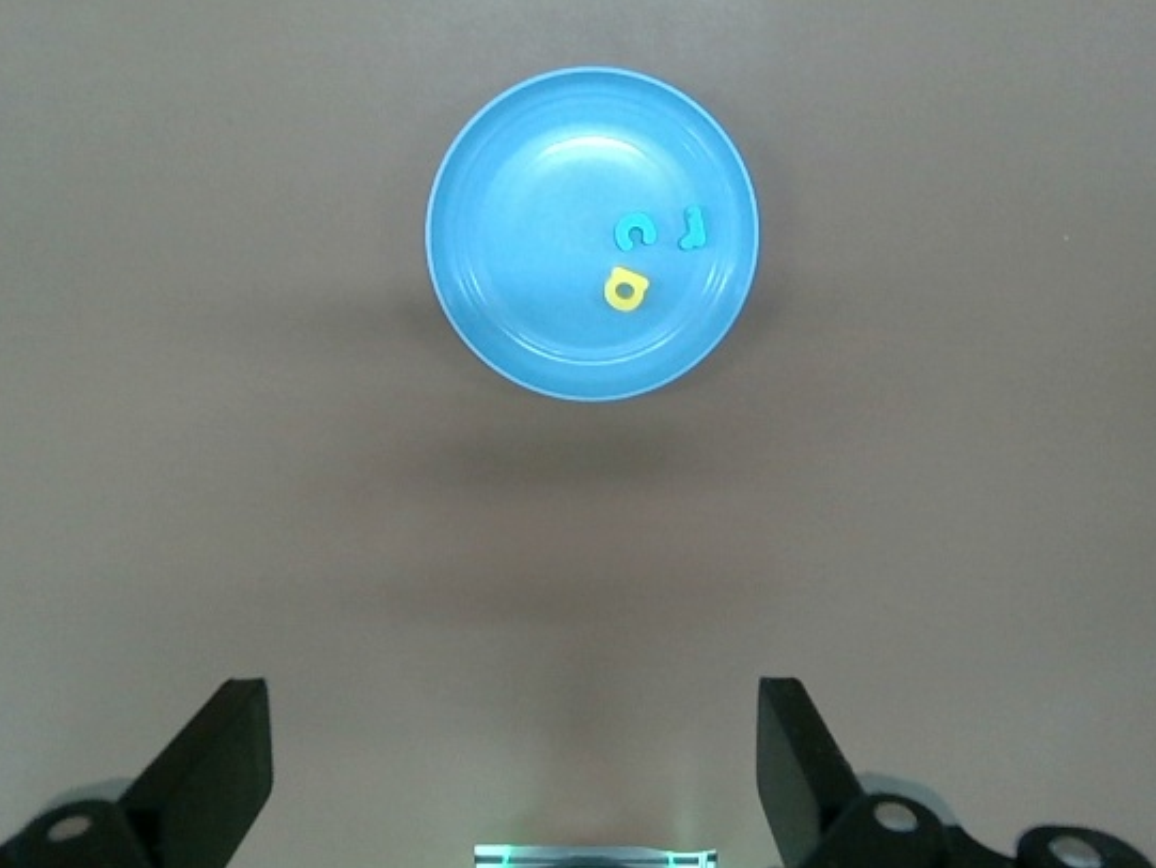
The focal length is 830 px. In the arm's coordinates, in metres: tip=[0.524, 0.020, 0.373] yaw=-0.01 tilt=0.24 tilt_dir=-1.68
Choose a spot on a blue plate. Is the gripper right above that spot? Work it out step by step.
Blue plate: at (592, 219)
Going straight down, the gripper lands at: (564, 289)
Error right in the picture ≈ 0.018 m
Error up in the picture ≈ 0.043 m
Picture right, in the arm's axes = (cos(yaw), sin(yaw)) = (cos(-0.01), sin(-0.01)) = (1.000, -0.010)
Picture up, in the arm's axes = (-sin(yaw), cos(yaw)) = (0.010, 1.000)
Move = error right × picture right + error up × picture up = 0.018 × (1.000, -0.010) + 0.043 × (0.010, 1.000) = (0.018, 0.043) m
Goal = tip + move = (0.524, 0.020) + (0.018, 0.043) = (0.542, 0.063) m
Length of the move = √(0.018² + 0.043²) = 0.047 m
Lined up (within 0.02 m)? 0.047 ≥ 0.02, so no
